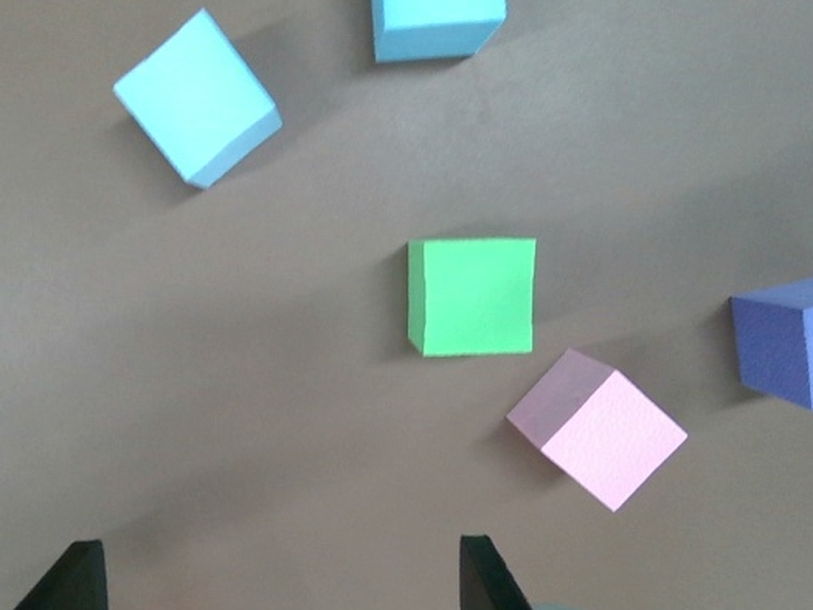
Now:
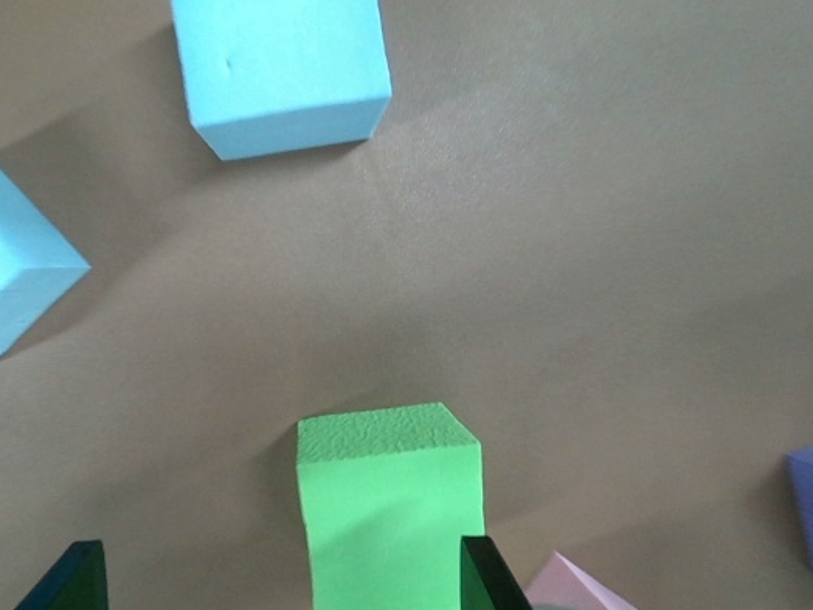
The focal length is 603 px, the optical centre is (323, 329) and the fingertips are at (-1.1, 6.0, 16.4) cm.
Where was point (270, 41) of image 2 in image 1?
out of view
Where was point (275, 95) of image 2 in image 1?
[435, 13]
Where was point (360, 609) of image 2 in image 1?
[452, 338]
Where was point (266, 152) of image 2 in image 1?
[410, 57]
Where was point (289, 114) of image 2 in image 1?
[441, 27]
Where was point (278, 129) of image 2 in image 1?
[426, 39]
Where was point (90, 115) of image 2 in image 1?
[293, 23]
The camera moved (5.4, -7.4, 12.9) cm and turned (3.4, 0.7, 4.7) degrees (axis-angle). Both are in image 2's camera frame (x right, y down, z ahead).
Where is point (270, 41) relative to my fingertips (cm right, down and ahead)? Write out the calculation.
Match in image 1: out of view, so can't triangulate
Depth ~ 17.8 cm
Right of the camera = (x - centre x) * depth / focal length = (270 - 323) * 17.8 / 603 = -1.6 cm
Down from the camera = (y - centre y) * depth / focal length = (41 - 329) * 17.8 / 603 = -8.5 cm
From the fingertips = (right, down, depth) - fingertips = (-1.6, -8.5, 17.8) - (-1.1, 6.0, 16.4) = (-0.5, -14.5, 1.4) cm
Is that point where the fingertips would close? no
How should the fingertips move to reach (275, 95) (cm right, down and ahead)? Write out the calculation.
Match in image 1: (435, 13)
Lens distortion: small
With the camera's turn undone = (435, 13) rotated by (-3.4, -0.7, -4.7) degrees = (400, 50)
Parallax in x = 400 - 275 = 125 px
Pixels from centre = 400 - 323 = 77 px
Depth = (focal length * move right - pixels from centre * move ahead) / parallax = (603 * 5.4 - 77 * 12.9) / 125 = (3256.2 - 993.3) / 125 = 2262.9 / 125 = 18.1 cm
Right of the camera = (x - centre x) * depth / focal length = (275 - 323) * 18.1 / 603 = -1.4 cm
Down from the camera = (y - centre y) * depth / focal length = (95 - 329) * 18.1 / 603 = -7.0 cm
From the fingertips = (right, down, depth) - fingertips = (-1.4, -7.0, 18.1) - (-1.1, 6.0, 16.4) = (-0.3, -13.0, 1.7) cm
Is that point where the fingertips would close? no
